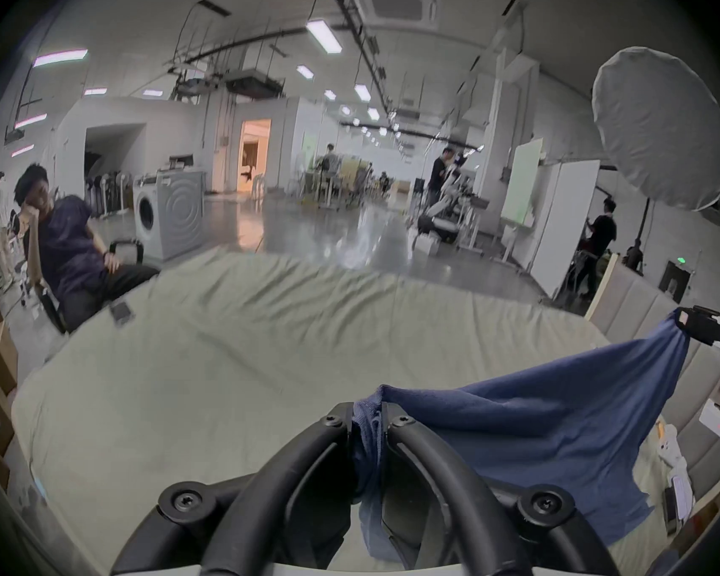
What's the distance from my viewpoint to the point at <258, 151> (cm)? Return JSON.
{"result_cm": 615.8}
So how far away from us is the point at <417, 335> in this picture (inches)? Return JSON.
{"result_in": 25.1}
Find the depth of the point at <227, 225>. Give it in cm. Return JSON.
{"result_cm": 338.7}
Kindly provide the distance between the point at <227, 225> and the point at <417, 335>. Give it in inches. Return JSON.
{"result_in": 146.8}
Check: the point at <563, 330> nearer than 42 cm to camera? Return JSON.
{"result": false}
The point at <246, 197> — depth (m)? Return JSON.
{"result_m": 5.709}
